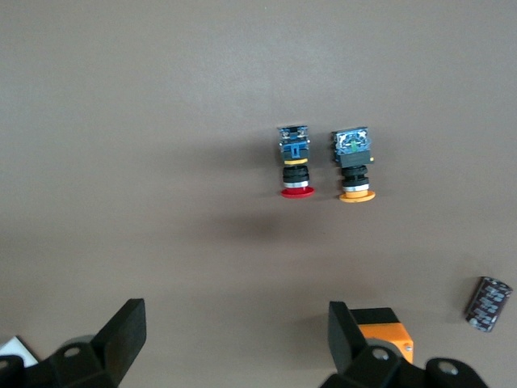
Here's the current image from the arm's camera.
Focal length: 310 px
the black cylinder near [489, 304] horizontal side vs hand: right
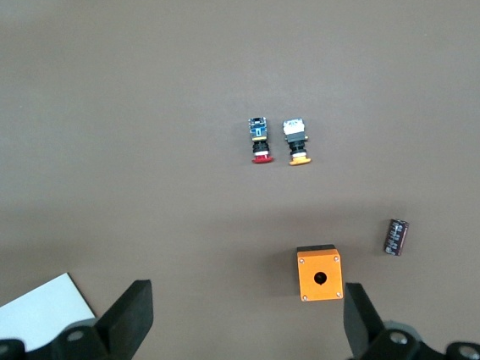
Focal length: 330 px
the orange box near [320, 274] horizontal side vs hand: right
